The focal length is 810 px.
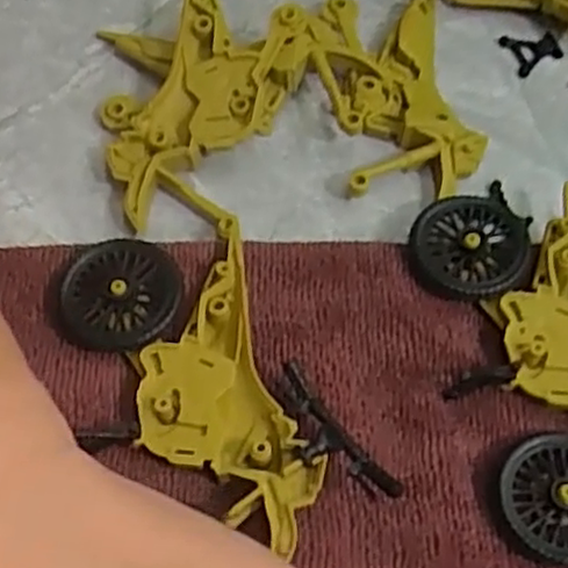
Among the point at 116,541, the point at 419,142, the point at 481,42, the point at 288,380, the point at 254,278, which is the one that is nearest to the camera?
the point at 116,541

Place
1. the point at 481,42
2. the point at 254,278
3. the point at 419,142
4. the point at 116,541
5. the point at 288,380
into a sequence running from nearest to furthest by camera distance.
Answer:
the point at 116,541, the point at 288,380, the point at 254,278, the point at 419,142, the point at 481,42

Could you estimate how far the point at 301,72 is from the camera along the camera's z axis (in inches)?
11.94

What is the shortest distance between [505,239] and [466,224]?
0.56 inches

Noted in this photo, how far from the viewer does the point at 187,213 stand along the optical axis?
28.2 cm

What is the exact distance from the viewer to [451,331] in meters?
0.26

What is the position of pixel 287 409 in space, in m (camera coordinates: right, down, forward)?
(0.001, 0.036, 0.231)

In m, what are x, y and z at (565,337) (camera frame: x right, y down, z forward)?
(0.086, 0.017, 0.252)

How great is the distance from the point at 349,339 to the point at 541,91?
0.454ft

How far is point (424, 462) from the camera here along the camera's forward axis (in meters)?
0.24

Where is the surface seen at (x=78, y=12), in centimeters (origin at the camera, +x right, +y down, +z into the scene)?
(-8.1, -10.7, 32.6)

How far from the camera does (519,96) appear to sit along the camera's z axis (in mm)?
320

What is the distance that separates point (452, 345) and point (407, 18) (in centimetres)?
14.1

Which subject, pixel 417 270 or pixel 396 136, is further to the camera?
pixel 396 136

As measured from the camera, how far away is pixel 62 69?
1.029 ft

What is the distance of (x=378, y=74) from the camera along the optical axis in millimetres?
304

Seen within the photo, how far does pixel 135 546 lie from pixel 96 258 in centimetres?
13.0

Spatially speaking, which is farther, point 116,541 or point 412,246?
point 412,246

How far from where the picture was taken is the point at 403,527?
22.7 cm

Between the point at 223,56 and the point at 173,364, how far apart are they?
117 mm

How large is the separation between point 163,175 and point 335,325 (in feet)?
0.26

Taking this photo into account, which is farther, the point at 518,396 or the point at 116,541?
the point at 518,396

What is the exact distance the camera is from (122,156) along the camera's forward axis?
0.926 ft
